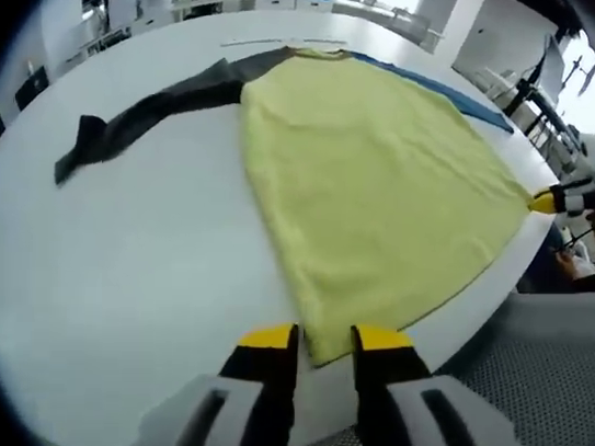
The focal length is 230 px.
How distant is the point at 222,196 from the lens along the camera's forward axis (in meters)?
0.164

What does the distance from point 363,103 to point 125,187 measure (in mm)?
277

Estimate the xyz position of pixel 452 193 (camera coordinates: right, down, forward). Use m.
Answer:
(0.151, -0.031, 0.190)

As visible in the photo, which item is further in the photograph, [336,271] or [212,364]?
[336,271]

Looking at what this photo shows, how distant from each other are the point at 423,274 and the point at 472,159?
206 millimetres

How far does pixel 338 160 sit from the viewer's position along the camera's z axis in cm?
19.1

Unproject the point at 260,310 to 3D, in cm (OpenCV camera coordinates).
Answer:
(-2.2, 5.0, 12.5)

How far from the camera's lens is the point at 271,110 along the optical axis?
0.221 m

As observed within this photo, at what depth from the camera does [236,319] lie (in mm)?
121

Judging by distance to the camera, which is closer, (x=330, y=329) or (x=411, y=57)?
(x=330, y=329)

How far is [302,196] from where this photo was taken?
16.7 centimetres

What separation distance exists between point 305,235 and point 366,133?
13.7 cm

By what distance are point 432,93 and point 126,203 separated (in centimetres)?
45.0

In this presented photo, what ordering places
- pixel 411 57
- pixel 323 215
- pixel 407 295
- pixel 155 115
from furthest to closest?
1. pixel 411 57
2. pixel 155 115
3. pixel 323 215
4. pixel 407 295

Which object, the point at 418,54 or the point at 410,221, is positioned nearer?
the point at 410,221

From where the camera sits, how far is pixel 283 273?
5.44 inches

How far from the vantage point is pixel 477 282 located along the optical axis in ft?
0.477

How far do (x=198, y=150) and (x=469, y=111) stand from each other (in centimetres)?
48.2

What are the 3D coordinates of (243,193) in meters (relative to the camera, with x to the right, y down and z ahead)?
(-0.040, -0.022, 0.167)

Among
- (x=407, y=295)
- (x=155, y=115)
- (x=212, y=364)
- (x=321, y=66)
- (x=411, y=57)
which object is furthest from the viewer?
(x=411, y=57)

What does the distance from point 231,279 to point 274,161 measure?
0.100 metres

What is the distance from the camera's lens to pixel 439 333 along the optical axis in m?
0.123

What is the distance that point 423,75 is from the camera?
15.60 inches
